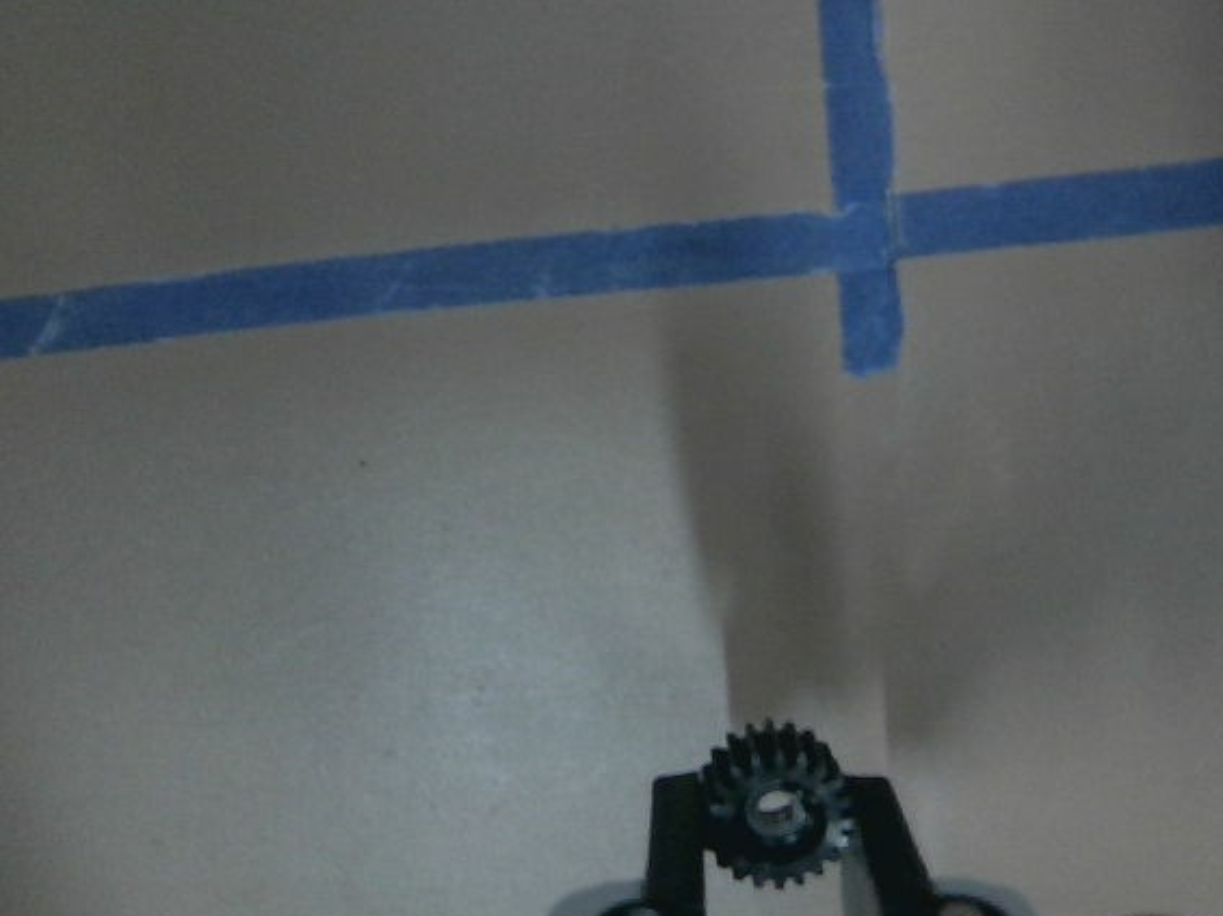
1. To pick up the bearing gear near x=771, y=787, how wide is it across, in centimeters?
2.0 centimeters.
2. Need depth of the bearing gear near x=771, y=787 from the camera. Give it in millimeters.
148 millimeters.
